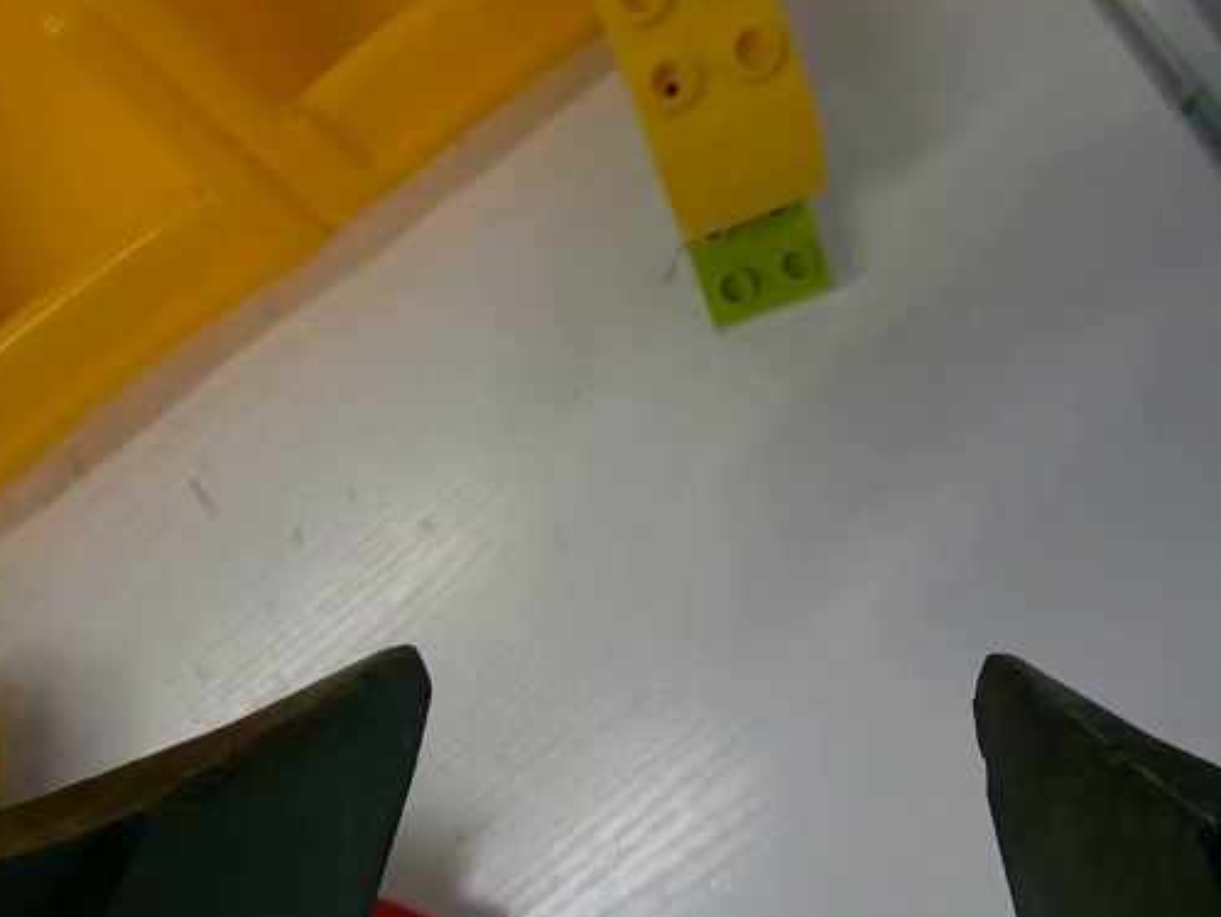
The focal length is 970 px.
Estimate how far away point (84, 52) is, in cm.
17.9
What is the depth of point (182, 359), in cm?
25.9
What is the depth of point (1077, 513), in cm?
26.2
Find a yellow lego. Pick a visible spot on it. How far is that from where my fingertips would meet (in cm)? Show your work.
Where the fingertips would meet: at (696, 676), depth: about 14.9 cm
Yellow lego: at (702, 40), depth: about 17.1 cm
Forward = object depth - fingertip depth = 17.1 - 14.9 = 2.2 cm
Right of the fingertips: about 0.0 cm
Down from the fingertips: about -11.0 cm
Straight-line distance = sqrt(forward^2 + right^2 + down^2) = sqrt(2.2^2 + 0.0^2 + (-11.0)^2) = 11.2 cm
